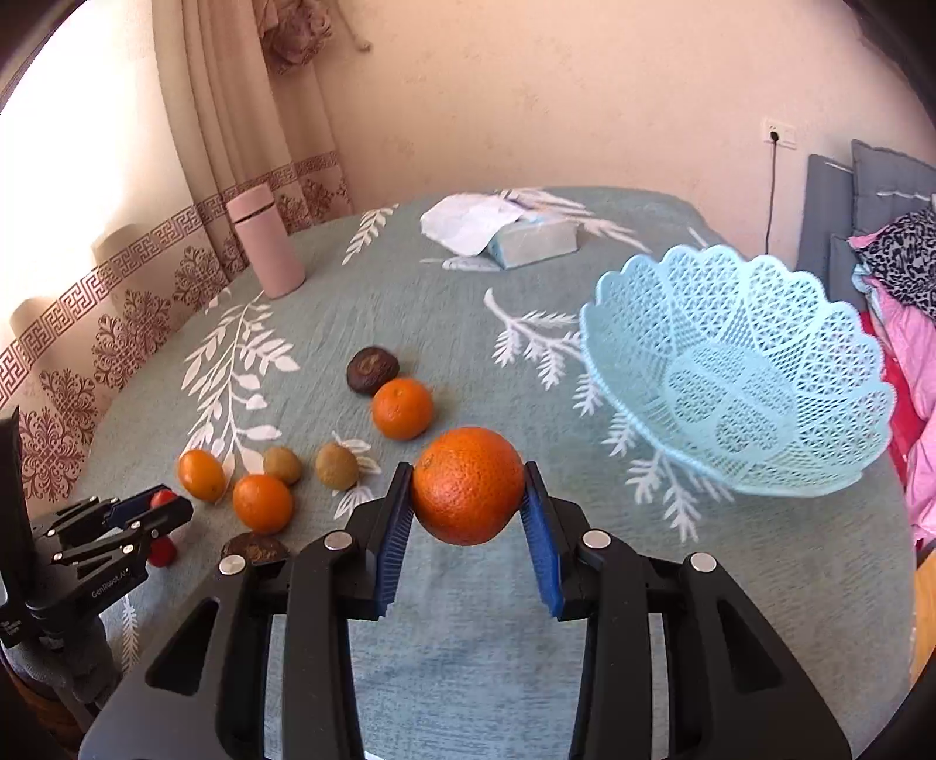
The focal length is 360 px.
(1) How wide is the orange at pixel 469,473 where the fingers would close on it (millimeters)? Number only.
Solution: 34
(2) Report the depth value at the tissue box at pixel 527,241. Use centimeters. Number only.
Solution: 35.3
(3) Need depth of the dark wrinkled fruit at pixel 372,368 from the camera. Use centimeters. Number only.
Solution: 25.9
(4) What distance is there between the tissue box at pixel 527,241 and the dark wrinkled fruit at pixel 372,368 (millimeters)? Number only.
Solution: 214
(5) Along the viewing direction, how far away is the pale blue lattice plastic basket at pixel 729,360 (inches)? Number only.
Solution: 8.2
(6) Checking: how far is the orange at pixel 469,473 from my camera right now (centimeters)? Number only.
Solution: 10.2
